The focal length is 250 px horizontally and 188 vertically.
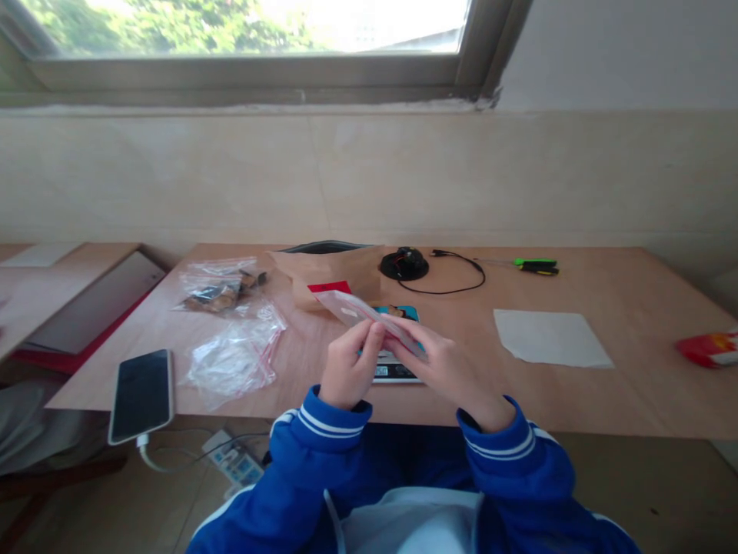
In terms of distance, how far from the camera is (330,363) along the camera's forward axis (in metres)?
0.253

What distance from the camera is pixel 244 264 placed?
0.537 metres

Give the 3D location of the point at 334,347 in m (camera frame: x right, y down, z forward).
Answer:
(-0.036, 0.098, 0.256)

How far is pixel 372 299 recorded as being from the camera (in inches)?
21.10

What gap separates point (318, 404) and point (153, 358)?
0.370 m

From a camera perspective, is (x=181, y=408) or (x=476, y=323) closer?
(x=181, y=408)

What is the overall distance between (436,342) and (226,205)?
60.7cm

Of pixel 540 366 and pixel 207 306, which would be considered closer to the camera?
pixel 540 366

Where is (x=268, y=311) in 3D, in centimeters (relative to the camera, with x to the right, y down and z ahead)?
(-20.9, 9.6, 50.6)

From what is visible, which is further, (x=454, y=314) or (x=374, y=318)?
(x=454, y=314)

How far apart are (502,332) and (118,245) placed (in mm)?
1032

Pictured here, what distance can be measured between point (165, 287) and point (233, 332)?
0.808 ft

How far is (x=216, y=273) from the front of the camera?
0.530m

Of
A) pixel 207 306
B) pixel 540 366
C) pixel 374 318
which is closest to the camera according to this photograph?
pixel 374 318

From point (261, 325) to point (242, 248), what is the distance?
34.2 centimetres

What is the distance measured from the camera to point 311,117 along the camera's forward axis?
41.6cm

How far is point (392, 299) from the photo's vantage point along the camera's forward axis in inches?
21.21

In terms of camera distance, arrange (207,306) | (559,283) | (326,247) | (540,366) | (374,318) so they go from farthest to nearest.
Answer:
1. (559,283)
2. (207,306)
3. (540,366)
4. (326,247)
5. (374,318)

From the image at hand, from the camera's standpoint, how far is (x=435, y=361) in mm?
242

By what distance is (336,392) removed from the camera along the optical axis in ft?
0.777

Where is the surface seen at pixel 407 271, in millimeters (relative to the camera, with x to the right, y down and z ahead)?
(91, -17, 589)

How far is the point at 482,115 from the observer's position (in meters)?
0.413

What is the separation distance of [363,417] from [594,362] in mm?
431
